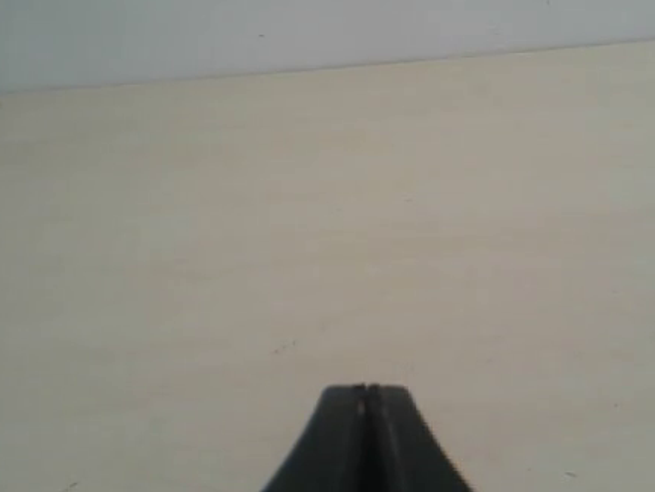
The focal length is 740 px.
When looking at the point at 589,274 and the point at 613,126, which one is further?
the point at 613,126

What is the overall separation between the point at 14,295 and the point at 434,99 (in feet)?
1.132

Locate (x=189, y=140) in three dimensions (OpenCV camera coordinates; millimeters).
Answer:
(-105, -81, 578)

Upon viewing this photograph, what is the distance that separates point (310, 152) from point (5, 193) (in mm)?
215

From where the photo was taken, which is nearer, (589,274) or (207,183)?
(589,274)

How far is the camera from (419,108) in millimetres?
589

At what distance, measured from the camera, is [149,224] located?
48.6cm

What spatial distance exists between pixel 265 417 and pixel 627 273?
0.211 m

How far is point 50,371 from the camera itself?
384 millimetres

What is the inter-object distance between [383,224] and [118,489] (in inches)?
8.63

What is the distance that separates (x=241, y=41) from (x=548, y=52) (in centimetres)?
27.0

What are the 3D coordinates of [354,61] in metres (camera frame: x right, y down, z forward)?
(0.024, -0.164, 0.662)

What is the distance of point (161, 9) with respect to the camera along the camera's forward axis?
0.630 metres

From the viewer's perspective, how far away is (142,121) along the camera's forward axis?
2.001 ft

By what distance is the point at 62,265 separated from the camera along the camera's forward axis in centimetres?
45.9

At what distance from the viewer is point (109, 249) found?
1.534 ft

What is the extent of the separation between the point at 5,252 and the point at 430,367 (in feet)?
0.921

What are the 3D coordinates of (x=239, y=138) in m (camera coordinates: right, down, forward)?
(-0.067, -0.082, 0.574)

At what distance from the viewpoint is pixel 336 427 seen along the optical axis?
0.099m

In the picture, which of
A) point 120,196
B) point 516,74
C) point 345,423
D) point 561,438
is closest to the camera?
point 345,423

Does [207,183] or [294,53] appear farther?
[294,53]

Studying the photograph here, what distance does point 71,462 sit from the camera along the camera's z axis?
1.104 feet

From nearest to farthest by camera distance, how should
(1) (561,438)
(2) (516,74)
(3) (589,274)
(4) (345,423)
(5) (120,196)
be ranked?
(4) (345,423)
(1) (561,438)
(3) (589,274)
(5) (120,196)
(2) (516,74)
